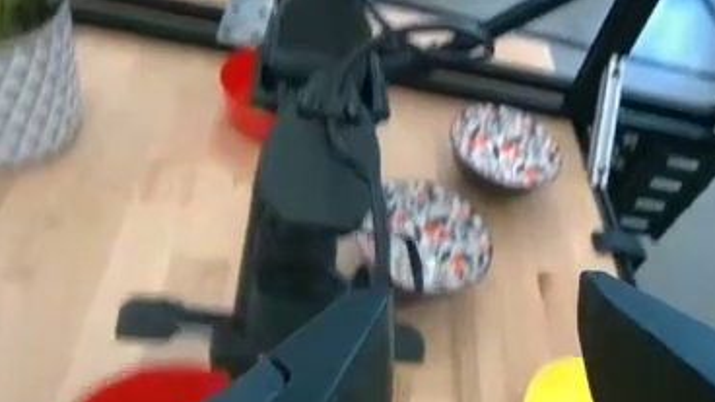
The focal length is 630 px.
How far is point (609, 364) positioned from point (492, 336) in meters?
0.469

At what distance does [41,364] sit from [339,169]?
28.3cm

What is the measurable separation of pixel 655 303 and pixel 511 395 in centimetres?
45.2

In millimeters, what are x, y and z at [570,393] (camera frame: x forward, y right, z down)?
(477, 166, 150)

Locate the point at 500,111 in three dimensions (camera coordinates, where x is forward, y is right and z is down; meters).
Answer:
(0.682, 0.159, -0.099)

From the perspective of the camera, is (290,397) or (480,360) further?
(480,360)

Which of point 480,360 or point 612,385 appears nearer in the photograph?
point 612,385

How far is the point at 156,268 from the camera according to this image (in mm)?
526

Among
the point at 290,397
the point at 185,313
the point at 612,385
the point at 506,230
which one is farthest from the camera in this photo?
the point at 506,230

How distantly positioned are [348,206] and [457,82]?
1.707 feet

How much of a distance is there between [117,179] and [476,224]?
1.061 ft

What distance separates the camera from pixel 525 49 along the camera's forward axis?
879mm

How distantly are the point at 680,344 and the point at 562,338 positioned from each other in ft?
1.688

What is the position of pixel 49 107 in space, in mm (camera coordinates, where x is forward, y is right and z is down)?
(546, -253, -78)

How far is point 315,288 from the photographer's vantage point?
0.341 m

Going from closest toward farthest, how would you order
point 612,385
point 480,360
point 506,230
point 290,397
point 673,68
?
point 290,397 → point 612,385 → point 480,360 → point 506,230 → point 673,68

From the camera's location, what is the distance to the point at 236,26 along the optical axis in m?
0.738

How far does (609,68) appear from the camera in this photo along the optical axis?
707mm

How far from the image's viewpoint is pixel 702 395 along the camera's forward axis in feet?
0.211

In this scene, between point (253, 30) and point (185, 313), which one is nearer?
point (185, 313)

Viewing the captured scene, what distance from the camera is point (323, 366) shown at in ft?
0.241

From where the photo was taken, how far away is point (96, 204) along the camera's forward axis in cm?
55.8

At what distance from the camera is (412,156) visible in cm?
68.6
